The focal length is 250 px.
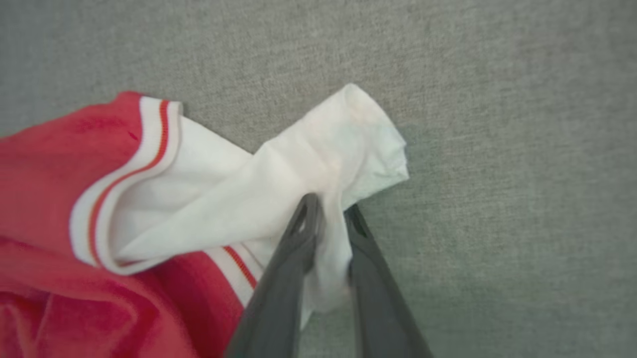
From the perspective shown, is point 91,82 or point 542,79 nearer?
point 542,79

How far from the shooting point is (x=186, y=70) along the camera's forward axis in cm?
9.8

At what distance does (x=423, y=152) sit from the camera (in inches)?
3.43

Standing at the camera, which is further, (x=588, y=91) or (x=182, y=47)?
(x=182, y=47)

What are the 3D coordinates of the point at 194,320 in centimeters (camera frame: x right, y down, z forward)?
(-5.0, 5.8, 9.8)

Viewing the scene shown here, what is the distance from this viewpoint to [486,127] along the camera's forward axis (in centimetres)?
8.3

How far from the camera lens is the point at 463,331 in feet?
0.311

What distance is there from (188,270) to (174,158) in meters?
0.047

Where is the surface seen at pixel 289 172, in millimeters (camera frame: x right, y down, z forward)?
(-11, -2, 91)

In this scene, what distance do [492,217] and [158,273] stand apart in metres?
0.133

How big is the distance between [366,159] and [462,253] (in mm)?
51

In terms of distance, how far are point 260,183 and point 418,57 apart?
0.072 m

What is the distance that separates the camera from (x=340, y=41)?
8.7cm

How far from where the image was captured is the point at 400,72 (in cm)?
8.5

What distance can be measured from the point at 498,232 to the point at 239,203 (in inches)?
3.78

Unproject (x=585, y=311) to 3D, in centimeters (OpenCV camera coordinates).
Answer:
(10.1, 5.0, 8.6)

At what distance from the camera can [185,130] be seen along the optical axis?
0.100 m

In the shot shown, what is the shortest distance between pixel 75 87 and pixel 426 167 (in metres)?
0.160

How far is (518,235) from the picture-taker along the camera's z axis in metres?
0.086

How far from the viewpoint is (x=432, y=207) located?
0.293ft
